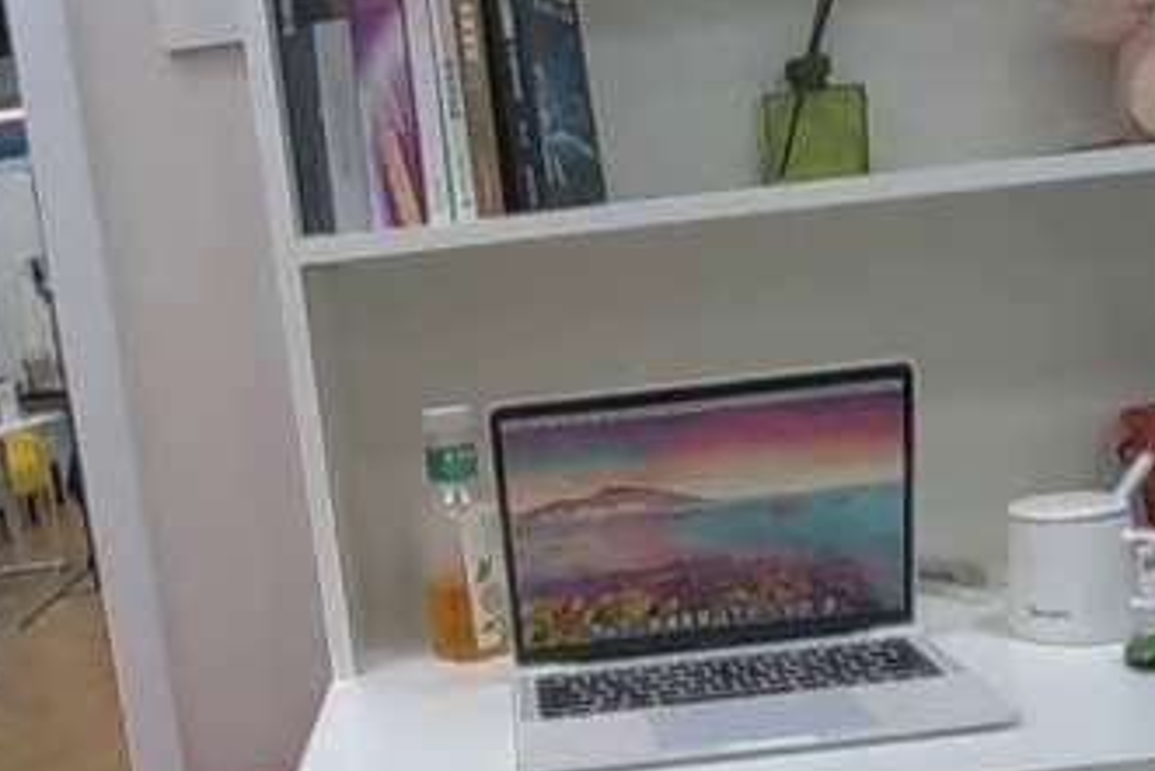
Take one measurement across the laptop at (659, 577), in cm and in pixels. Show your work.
Actual size ≈ 29.6 cm
Endpoints: (510, 594), (913, 549)
Apparent size = √((913 - 510)² + (594 - 549)²) = 406 px
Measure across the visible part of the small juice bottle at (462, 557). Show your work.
Actual size ≈ 20.2 cm
Endpoints: (452, 410), (469, 660)
Apparent size = √((469 - 452)² + (660 - 410)²) = 251 px
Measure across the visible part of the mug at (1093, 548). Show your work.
Actual size ≈ 10.6 cm
Endpoints: (1093, 493), (1093, 643)
Apparent size = 643 - 493 = 150 px
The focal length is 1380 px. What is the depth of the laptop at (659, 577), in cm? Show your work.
Distance from the camera = focal length · actual size / apparent size = 1380 · 29.6 / 406 = 100.6 cm
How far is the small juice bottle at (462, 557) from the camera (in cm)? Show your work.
Distance from the camera = focal length · actual size / apparent size = 1380 · 20.2 / 251 = 111.1 cm
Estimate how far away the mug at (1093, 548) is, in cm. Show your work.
Distance from the camera = focal length · actual size / apparent size = 1380 · 10.6 / 150 = 97.5 cm
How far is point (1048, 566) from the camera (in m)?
0.973
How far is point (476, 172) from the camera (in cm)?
107.3
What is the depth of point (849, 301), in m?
1.284
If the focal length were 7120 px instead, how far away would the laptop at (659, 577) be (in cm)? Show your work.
Distance from the camera = focal length · actual size / apparent size = 7120 · 29.6 / 406 = 519.1 cm
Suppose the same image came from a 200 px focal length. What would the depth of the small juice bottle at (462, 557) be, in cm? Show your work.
Distance from the camera = focal length · actual size / apparent size = 200 · 20.2 / 251 = 16.1 cm
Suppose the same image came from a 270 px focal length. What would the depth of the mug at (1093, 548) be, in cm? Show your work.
Distance from the camera = focal length · actual size / apparent size = 270 · 10.6 / 150 = 19.1 cm
